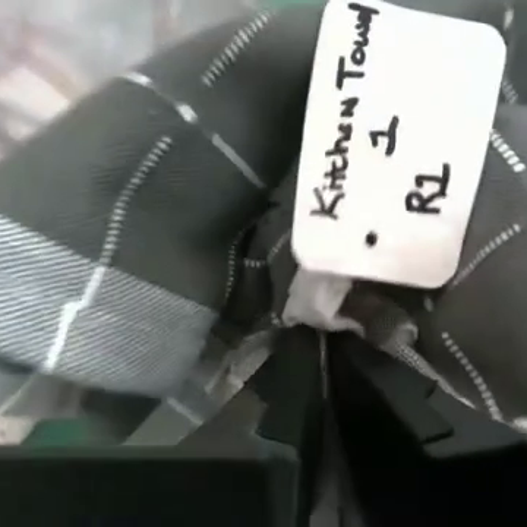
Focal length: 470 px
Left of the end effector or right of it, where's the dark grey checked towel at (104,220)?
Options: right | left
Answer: left
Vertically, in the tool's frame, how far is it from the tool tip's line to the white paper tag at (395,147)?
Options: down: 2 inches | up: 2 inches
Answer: up: 2 inches
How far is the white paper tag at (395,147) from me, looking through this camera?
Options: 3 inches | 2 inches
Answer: 3 inches
